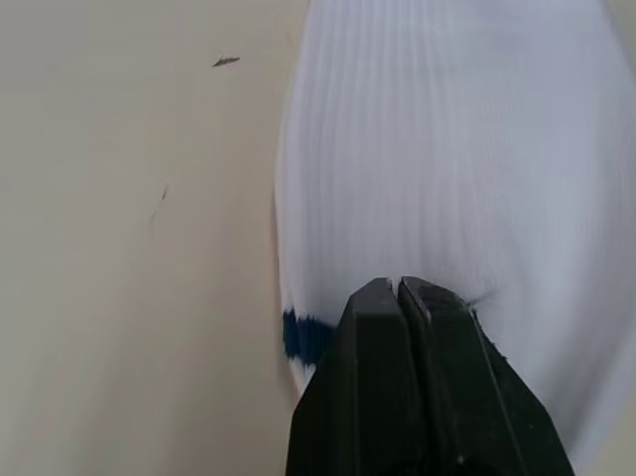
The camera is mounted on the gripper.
Q: Checking: how far is the white socks near (471, 150) from my camera right now?
(1) 5.6 cm
(2) 11.1 cm
A: (2)
Q: Camera-to-pixel (18, 380) range?
(1) 21.9 cm
(2) 10.0 cm
A: (2)
Q: Tell me the distance from the viewpoint to pixel (334, 235).
(1) 22.4 cm
(2) 10.6 cm
(3) 5.0 cm
(4) 47.4 cm
A: (2)
Q: depth of pixel (94, 418)
(1) 14.3 cm
(2) 9.5 cm
A: (2)
